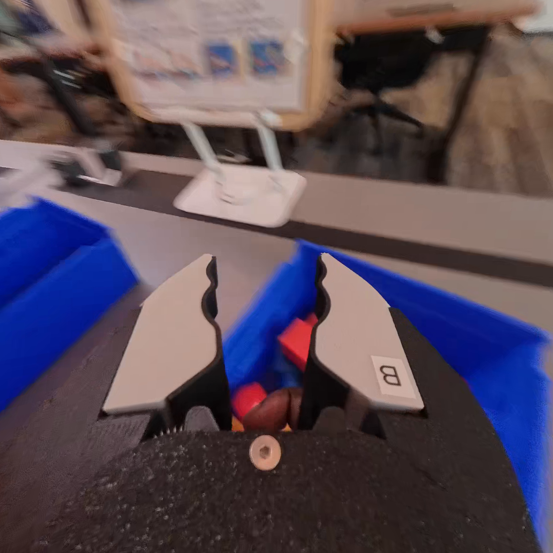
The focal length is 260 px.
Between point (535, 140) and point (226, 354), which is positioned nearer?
point (226, 354)

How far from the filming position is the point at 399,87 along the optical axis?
1.55m

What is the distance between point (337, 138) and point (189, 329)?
2.31 m

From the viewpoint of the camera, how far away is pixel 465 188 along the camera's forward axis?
5.003 ft

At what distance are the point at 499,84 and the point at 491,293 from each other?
10.192ft

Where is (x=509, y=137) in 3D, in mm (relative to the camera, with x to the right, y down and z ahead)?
(1572, -946, 1792)

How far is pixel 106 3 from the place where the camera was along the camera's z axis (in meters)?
0.34

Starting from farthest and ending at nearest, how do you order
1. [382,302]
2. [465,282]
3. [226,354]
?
1. [465,282]
2. [226,354]
3. [382,302]

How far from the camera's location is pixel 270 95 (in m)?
0.33

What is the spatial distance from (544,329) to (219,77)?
500 millimetres

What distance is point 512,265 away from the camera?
355mm

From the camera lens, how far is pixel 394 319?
3.49 inches

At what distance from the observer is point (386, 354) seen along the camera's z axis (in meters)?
0.08

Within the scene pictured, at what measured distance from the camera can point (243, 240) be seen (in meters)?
0.44

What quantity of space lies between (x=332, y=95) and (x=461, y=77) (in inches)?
47.90

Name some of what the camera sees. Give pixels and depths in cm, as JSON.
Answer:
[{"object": "grey bench", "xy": [395, 219], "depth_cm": 43.2}]

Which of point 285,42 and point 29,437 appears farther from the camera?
point 285,42

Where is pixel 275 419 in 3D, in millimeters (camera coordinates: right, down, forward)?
(-1, 110, 200)
